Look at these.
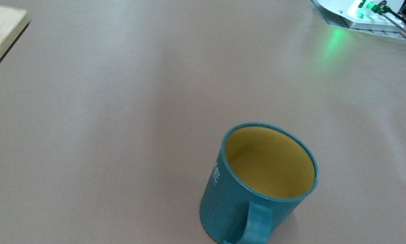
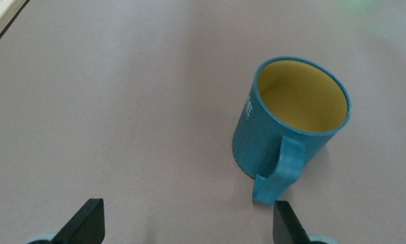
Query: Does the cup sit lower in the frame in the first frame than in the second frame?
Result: yes
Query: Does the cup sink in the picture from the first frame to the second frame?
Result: no
